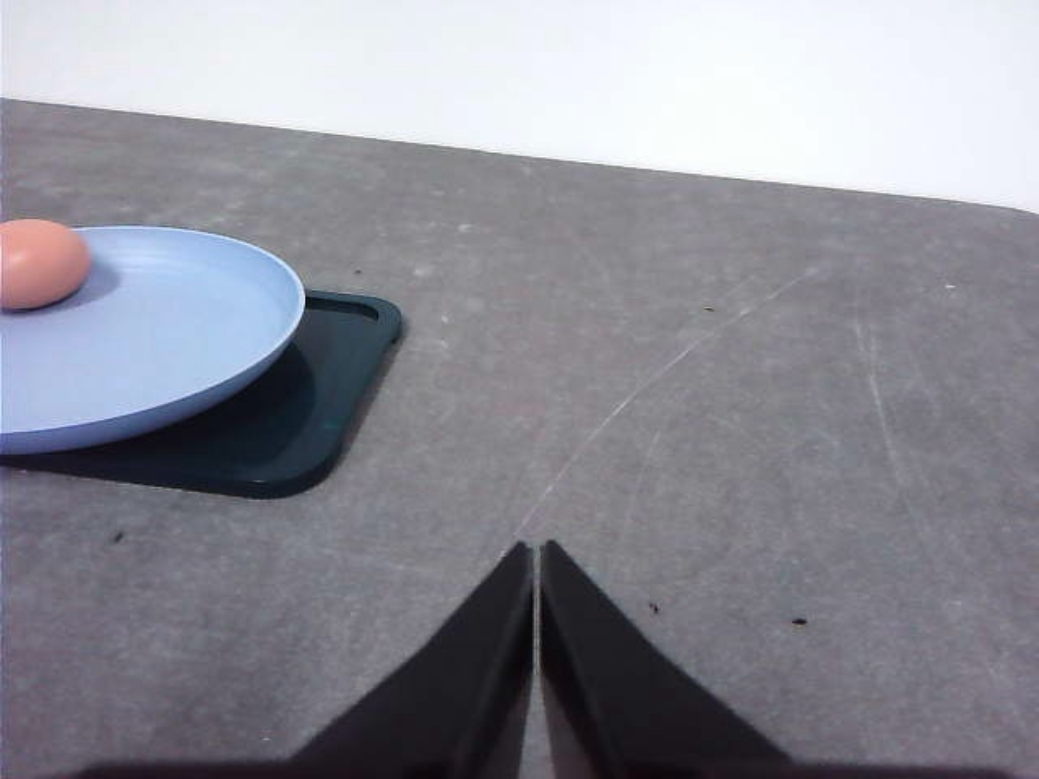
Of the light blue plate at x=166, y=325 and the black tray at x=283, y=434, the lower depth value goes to the black tray.
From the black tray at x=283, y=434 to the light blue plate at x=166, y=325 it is 108 millimetres.
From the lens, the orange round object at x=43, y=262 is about 359 millimetres away.
